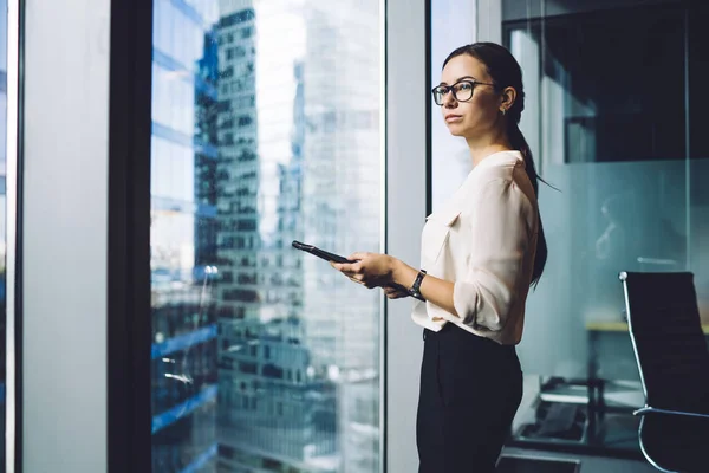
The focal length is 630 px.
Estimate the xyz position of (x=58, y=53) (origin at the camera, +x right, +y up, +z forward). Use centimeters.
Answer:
(-50, 31, 105)

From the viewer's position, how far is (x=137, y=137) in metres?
1.11

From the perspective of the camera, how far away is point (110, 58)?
1033 mm

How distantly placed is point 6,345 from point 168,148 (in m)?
0.47

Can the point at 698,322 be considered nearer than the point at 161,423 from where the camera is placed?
No

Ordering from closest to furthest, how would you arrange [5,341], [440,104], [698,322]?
[5,341] < [440,104] < [698,322]

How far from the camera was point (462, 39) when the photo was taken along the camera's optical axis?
312 centimetres

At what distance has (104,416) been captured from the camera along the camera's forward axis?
103cm

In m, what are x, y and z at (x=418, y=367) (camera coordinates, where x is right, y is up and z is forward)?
(0.23, -0.47, 2.25)

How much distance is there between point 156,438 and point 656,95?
12.9ft

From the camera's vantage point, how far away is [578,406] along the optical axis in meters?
4.31

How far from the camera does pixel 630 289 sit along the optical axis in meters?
2.91

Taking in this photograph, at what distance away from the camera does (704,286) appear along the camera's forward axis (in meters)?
3.90

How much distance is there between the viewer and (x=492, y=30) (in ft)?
12.7

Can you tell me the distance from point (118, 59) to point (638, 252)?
3.73 m

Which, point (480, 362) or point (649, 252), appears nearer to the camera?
point (480, 362)

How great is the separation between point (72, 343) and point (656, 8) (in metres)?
4.28

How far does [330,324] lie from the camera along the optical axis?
7.02ft

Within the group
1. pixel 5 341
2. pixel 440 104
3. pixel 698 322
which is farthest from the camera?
pixel 698 322

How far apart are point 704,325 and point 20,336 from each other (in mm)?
3976

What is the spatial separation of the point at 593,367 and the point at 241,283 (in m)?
3.21

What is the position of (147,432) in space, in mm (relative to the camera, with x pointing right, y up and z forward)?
(-376, -354, 1138)

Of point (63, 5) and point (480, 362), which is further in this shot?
point (480, 362)
